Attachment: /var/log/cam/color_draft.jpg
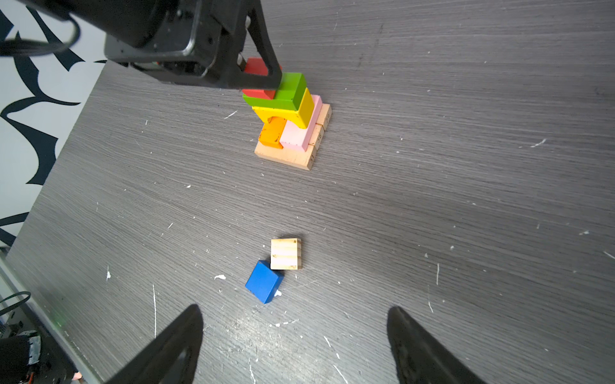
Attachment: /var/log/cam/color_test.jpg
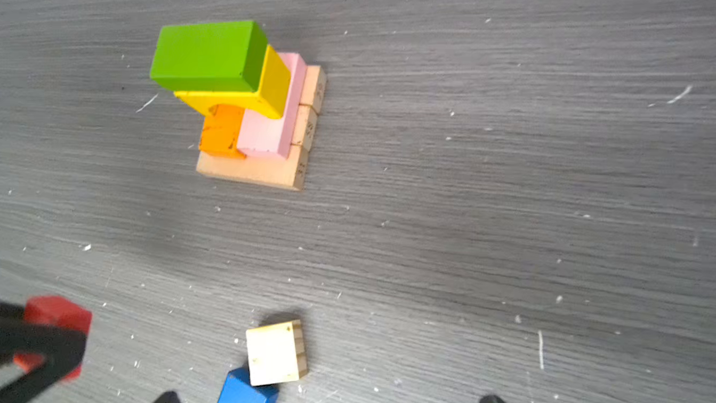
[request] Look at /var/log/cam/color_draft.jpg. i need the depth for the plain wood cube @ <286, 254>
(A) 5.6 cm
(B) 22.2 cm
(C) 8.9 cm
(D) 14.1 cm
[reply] B
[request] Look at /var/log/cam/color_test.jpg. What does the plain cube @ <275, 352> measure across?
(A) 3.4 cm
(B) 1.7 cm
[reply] A
